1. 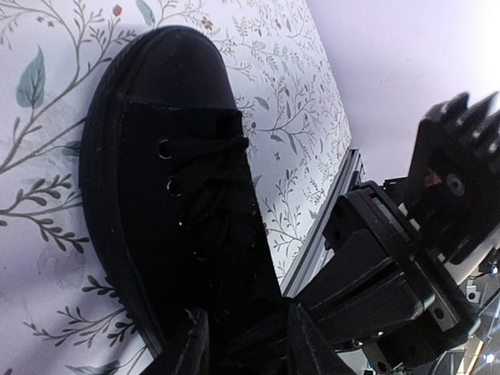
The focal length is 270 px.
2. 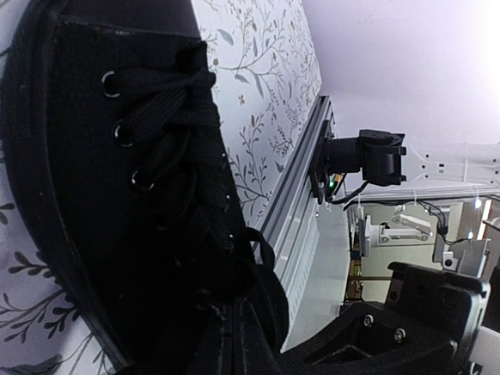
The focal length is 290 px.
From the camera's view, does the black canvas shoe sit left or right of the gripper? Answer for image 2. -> left
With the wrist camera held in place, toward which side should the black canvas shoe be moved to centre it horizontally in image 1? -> right
